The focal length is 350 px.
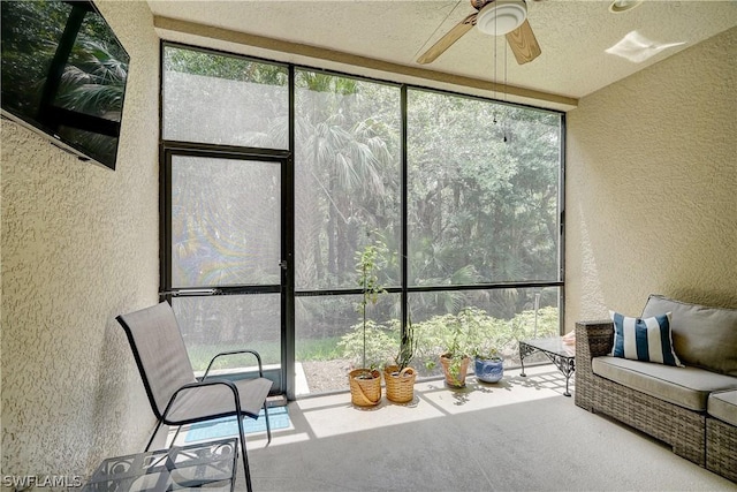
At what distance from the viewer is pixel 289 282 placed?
3.05 meters

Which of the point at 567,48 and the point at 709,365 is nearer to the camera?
the point at 709,365

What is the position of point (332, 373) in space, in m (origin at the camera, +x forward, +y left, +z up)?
(3.26, 0.34, -1.19)

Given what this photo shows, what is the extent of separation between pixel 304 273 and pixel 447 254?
1.50 metres

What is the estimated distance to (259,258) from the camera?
2986mm

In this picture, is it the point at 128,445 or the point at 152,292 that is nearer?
the point at 128,445

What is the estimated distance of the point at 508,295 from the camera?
3900mm

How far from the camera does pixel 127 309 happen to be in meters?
2.08

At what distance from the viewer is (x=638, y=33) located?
111 inches

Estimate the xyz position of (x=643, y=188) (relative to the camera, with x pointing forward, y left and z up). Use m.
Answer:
(3.35, -2.62, 0.55)

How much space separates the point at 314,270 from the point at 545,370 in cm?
273

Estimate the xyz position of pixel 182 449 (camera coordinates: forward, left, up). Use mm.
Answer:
(1552, 822, -901)

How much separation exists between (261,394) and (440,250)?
222 centimetres

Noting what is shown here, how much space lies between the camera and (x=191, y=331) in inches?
112

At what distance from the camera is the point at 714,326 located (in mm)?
2539

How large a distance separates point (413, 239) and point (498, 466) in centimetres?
202

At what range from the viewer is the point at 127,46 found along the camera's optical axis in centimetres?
202

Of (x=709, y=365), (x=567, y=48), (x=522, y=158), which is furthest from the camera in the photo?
(x=522, y=158)

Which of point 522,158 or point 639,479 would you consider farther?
point 522,158

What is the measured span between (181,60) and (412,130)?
2.11 metres

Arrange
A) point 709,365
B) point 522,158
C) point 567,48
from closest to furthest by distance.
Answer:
point 709,365, point 567,48, point 522,158

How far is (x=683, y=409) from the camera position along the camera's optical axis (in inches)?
87.2

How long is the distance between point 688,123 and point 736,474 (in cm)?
263
